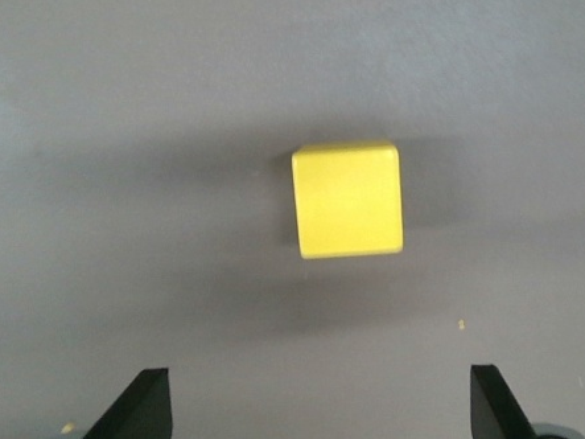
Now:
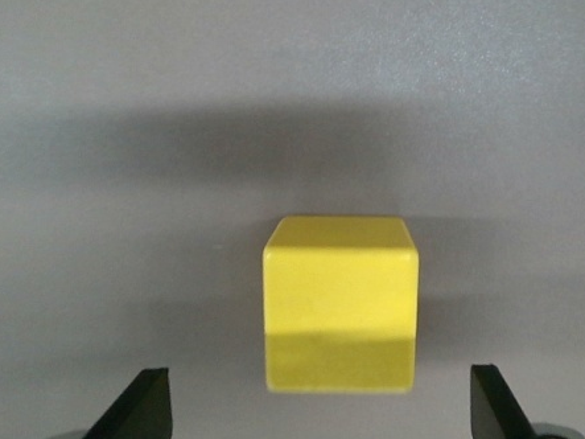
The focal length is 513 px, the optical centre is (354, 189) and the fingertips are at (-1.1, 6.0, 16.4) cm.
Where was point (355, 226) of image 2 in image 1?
[354, 143]
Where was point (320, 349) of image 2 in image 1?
[335, 221]
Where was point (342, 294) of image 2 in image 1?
[348, 181]
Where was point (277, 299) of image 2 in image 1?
[304, 189]
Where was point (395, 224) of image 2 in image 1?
[382, 141]
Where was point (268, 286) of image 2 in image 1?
[297, 181]
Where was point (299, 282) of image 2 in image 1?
[317, 175]
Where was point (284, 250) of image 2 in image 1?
[306, 155]
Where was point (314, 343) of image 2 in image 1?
[331, 215]
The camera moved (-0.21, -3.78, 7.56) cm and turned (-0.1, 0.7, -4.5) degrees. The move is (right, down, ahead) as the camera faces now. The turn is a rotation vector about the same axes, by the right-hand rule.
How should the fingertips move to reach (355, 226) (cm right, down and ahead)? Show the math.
Match in image 1: (354, 143)
Lens distortion: small
Without the rotation = (354, 143) rotated by (0.1, -0.7, 4.5) degrees = (351, 142)
Parallax in y = 142 - 226 = -84 px
Pixels from centre = 142 - 189 = -47 px
Depth = (focal length · move down - pixels from centre · move ahead) / parallax = (513 · (-3.78) - (-47) · 7.56) / (-84) = (-1939.14 - (-355.32)) / (-84) = -1583.82 / (-84) = 18.9 cm
Right of the camera = (x - centre x) · depth / focal length = (355 - 354) · 18.9 / 513 = 0.0 cm
Down from the camera = (y - centre y) · depth / focal length = (226 - 189) · 18.9 / 513 = 1.4 cm
From the fingertips = (right, down, depth) - fingertips = (0.0, 1.4, 18.9) - (-1.1, 6.0, 16.4) = (1.1, -4.6, 2.5) cm
Would closing now pinch that exact spot? no
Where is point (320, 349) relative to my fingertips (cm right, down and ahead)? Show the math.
Match in image 1: (335, 221)
Lens distortion: small
Without the rotation = (335, 221) rotated by (0.1, -0.7, 4.5) degrees = (326, 218)
Parallax in y = 218 - 349 = -131 px
Pixels from centre = 218 - 189 = 29 px
Depth = (focal length · move down - pixels from centre · move ahead) / parallax = (513 · (-3.78) - 29 · 7.56) / (-131) = (-1939.14 - 219.24) / (-131) = -2158.38 / (-131) = 16.5 cm
Right of the camera = (x - centre x) · depth / focal length = (320 - 354) · 16.5 / 513 = -1.1 cm
Down from the camera = (y - centre y) · depth / focal length = (349 - 189) · 16.5 / 513 = 5.1 cm
From the fingertips = (right, down, depth) - fingertips = (-1.1, 5.1, 16.5) - (-1.1, 6.0, 16.4) = (0.0, -0.9, 0.1) cm
Would closing now pinch that exact spot? yes
